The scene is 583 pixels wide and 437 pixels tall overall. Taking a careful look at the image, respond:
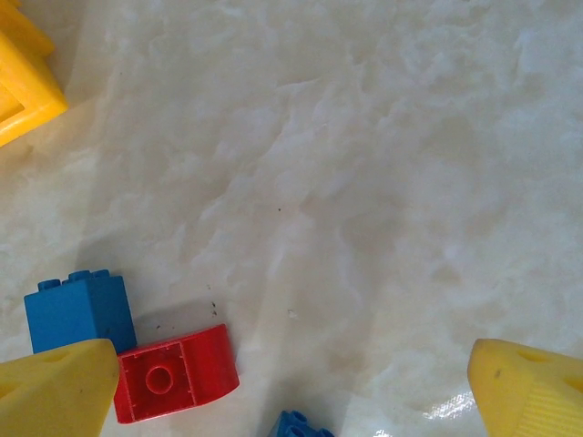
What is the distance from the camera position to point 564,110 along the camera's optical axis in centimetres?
18.7

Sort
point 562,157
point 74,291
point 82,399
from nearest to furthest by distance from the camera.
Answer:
point 82,399
point 74,291
point 562,157

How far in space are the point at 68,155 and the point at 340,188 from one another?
0.517ft

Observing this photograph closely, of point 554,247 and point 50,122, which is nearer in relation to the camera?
point 554,247

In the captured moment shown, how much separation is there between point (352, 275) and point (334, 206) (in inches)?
1.48

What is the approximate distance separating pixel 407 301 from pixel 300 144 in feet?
0.330

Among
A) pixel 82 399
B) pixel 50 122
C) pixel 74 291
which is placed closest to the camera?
pixel 82 399

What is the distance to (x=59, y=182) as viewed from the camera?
205 millimetres

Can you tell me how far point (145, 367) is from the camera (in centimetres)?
16.9

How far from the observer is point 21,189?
20.6 cm

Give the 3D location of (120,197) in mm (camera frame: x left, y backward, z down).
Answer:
(96, -201, -14)

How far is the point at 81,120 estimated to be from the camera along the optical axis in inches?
8.19

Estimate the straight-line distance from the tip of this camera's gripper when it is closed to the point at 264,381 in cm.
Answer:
10.3

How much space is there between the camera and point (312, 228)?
191 millimetres

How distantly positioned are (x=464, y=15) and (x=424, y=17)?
0.070 ft

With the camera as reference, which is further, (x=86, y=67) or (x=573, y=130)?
(x=86, y=67)

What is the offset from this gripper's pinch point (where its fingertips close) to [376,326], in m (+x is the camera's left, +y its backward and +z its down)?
(-0.043, -0.090, 0.018)

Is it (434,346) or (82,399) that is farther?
(434,346)

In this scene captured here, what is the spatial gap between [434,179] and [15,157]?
9.41 inches

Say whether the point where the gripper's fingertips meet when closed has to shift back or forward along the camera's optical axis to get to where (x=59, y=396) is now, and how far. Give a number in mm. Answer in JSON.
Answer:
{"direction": "back", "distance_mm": 21}

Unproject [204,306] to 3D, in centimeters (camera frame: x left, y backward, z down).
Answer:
(4.6, -19.1, 4.5)

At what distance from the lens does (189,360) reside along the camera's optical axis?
166 millimetres

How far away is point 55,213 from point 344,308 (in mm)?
171

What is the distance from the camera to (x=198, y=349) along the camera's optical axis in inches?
6.64

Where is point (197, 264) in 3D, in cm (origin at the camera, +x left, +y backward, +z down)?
(5.1, -19.4, 2.3)

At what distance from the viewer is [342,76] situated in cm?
19.9

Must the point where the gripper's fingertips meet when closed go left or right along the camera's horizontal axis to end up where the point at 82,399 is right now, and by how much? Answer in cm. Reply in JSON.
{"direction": "left", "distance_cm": 4.7}
